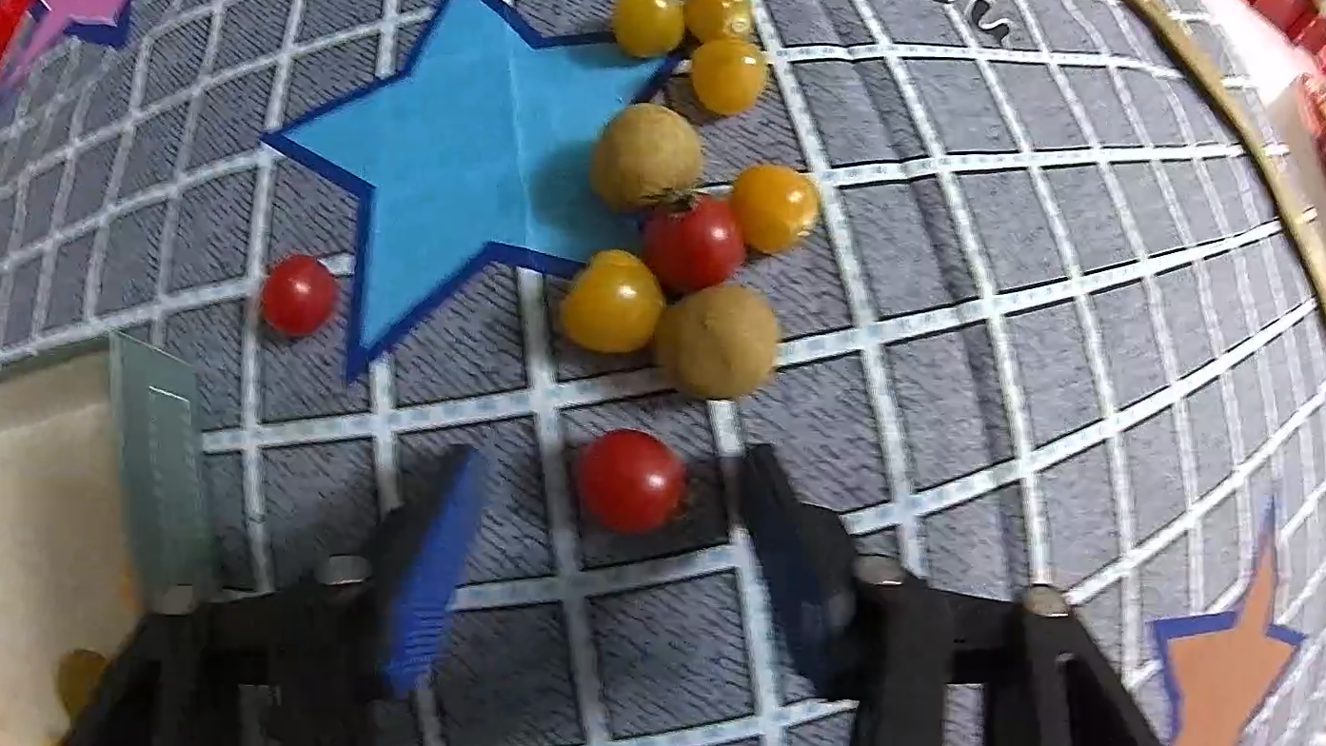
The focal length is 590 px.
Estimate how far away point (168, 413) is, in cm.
11.9
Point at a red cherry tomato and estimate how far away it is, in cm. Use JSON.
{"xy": [631, 478], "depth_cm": 11.1}
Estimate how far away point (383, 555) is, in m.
0.081
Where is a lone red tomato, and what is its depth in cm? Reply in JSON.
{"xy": [298, 296], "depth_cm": 12.8}
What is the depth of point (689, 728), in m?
0.108
